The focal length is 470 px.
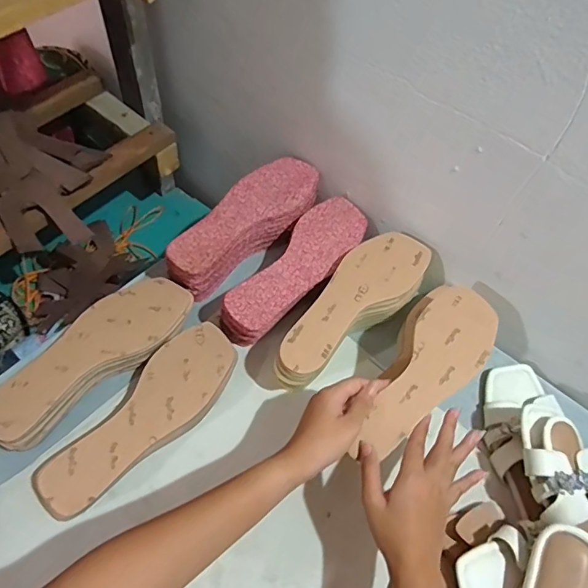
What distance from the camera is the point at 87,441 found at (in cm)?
48.7

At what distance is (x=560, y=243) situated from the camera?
496 millimetres

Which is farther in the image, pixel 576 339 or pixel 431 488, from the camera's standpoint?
pixel 576 339

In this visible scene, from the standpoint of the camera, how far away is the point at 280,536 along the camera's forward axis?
496mm

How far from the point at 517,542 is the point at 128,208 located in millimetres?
797

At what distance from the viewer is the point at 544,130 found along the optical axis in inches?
16.72

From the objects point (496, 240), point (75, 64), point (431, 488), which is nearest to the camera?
point (431, 488)

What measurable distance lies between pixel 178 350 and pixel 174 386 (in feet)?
0.145

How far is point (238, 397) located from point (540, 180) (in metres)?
0.405

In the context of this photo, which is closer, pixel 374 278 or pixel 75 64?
pixel 374 278

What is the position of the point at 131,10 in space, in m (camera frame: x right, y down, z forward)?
(-0.220, -0.383, 0.635)

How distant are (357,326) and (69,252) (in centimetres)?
52.2

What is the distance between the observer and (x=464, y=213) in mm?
545

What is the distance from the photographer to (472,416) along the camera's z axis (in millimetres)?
592

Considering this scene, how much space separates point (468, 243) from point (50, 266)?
2.181 feet

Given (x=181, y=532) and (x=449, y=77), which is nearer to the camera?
(x=181, y=532)

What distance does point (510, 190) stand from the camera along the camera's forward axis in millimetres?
486

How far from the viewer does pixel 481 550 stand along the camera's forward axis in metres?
0.468

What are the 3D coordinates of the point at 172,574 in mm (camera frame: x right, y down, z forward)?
(-91, 209, 351)

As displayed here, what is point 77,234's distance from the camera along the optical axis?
652 millimetres

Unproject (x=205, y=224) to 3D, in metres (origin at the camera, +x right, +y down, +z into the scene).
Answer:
(-0.115, -0.090, 0.610)

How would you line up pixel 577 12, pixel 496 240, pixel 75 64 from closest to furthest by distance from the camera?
pixel 577 12
pixel 496 240
pixel 75 64

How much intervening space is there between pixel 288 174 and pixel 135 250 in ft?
1.162
